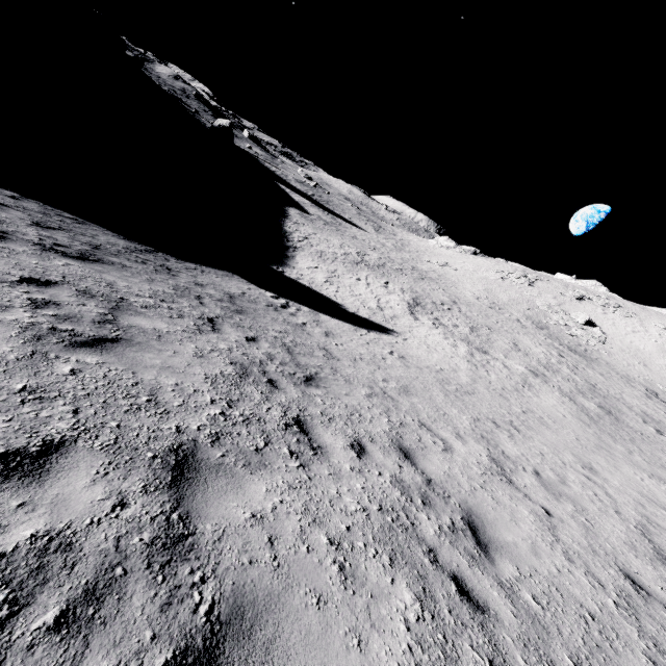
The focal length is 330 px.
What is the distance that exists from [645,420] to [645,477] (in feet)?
35.8

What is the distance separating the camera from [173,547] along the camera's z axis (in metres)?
2.42

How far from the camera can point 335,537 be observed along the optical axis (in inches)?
129

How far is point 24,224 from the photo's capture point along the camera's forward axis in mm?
7715

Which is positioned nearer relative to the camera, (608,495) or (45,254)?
(45,254)

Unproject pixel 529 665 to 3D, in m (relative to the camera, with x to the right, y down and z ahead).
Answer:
(1.72, 2.91, 2.92)

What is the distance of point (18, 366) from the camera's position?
336cm

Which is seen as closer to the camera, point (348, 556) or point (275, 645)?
point (275, 645)

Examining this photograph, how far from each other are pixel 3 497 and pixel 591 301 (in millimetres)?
64519

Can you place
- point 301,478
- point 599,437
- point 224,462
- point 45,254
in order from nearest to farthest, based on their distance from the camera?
1. point 224,462
2. point 301,478
3. point 45,254
4. point 599,437

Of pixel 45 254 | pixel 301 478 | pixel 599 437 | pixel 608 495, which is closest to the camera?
pixel 301 478

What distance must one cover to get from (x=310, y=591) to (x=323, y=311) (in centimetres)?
1488

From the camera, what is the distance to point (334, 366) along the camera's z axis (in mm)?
9633

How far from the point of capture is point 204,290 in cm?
1090

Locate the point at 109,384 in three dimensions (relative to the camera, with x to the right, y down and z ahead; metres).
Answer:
(-2.57, 0.59, 3.83)

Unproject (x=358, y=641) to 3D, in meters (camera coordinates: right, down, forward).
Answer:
(0.18, 2.22, 2.40)

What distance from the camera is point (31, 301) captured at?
4715 mm

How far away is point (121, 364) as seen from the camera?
14.2 ft

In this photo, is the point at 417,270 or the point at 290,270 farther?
the point at 417,270

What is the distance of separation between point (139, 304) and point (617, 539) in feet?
34.6

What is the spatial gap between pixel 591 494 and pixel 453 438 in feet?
11.9

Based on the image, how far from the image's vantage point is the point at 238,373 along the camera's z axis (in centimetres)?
600

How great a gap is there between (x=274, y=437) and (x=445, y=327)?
22058 mm
